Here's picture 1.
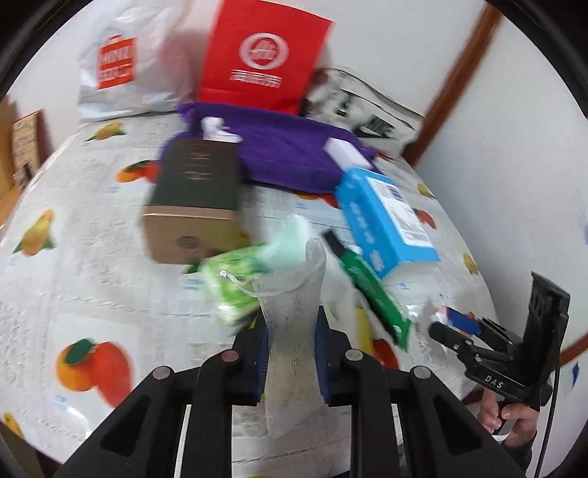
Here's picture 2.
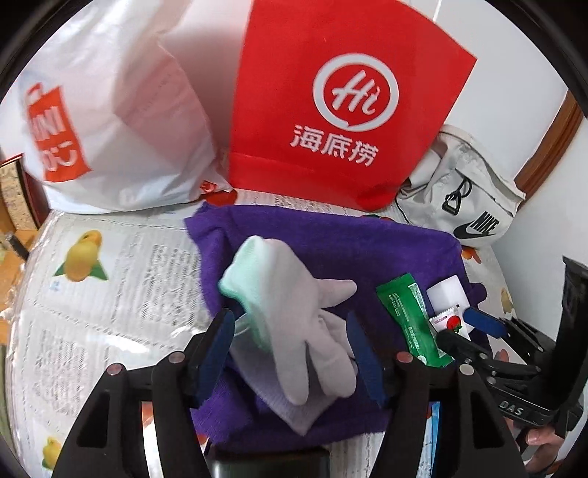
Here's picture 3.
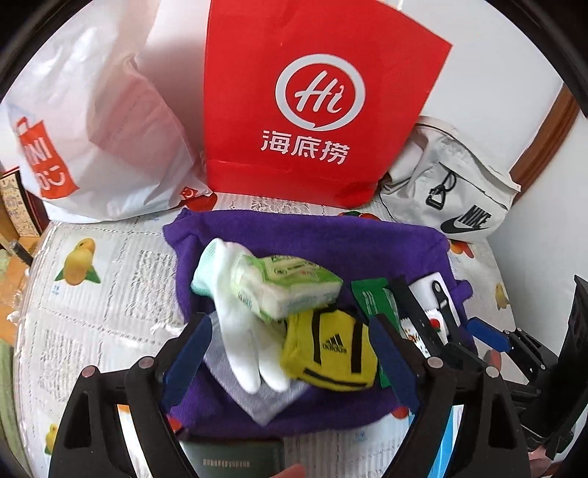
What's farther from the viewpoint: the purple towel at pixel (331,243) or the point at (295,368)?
The purple towel at pixel (331,243).

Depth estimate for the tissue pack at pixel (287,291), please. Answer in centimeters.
14.7 cm.

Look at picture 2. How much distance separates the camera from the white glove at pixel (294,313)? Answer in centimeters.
15.0 cm.

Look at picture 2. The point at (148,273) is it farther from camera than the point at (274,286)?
Yes.

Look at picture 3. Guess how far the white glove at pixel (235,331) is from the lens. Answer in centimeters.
15.4 cm.

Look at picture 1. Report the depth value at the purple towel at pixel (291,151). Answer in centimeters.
36.0 cm.

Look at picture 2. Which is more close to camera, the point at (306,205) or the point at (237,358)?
The point at (237,358).

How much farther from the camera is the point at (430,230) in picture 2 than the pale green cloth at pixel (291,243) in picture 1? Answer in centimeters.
11.2 cm.

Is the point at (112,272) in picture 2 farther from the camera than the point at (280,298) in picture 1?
Yes.

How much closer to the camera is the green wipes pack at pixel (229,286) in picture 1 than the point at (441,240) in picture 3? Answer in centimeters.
12.1 cm.

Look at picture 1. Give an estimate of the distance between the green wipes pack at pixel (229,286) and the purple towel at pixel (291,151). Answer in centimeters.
28.5 cm.

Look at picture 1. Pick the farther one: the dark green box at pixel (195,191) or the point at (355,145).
The point at (355,145).

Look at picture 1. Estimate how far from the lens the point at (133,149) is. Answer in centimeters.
25.1 cm.

